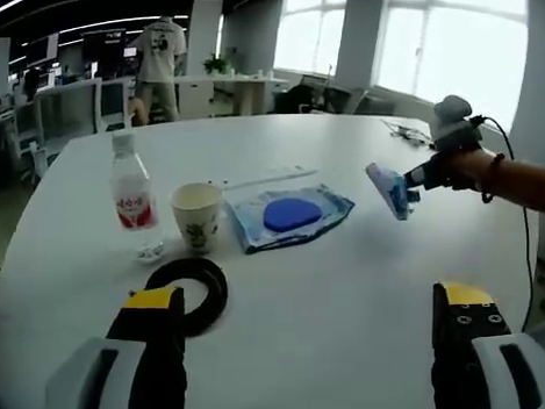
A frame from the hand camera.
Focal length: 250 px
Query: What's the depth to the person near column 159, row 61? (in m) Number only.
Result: 1.960
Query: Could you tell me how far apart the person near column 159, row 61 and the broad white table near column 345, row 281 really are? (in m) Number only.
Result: 2.554
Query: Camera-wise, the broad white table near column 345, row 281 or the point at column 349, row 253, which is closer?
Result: broad white table near column 345, row 281
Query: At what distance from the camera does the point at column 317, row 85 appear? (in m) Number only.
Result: 2.633
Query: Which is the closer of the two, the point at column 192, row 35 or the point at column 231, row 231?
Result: point at column 231, row 231
